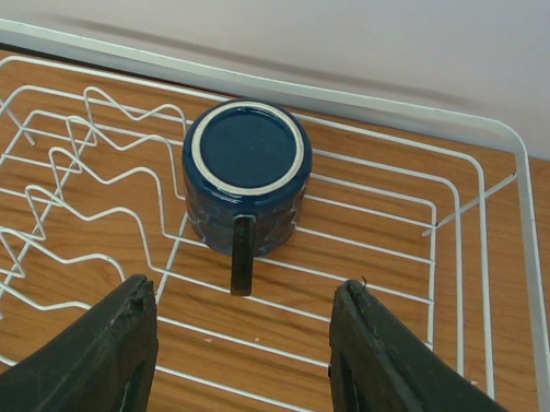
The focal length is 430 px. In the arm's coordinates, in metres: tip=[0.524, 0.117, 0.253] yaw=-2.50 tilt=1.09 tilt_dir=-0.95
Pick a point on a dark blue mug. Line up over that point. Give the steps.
Dark blue mug: at (247, 150)
Where the gripper would land: (238, 394)
Error right in the picture ≈ 0.003 m
Error up in the picture ≈ 0.126 m
Picture right, in the arm's axes = (cos(yaw), sin(yaw)) = (cos(-2.50), sin(-2.50)) = (-0.801, -0.598)
Picture up, in the arm's axes = (-sin(yaw), cos(yaw)) = (0.598, -0.801)
Move = error right × picture right + error up × picture up = 0.003 × (-0.801, -0.598) + 0.126 × (0.598, -0.801) = (0.073, -0.103) m
New position = tip + move = (0.524, 0.117) + (0.073, -0.103) = (0.597, 0.014) m
Distance to move = √(0.073² + (-0.103)²) = 0.126 m
Lined up already (within 0.02 m)? 0.126 ≥ 0.02, so no
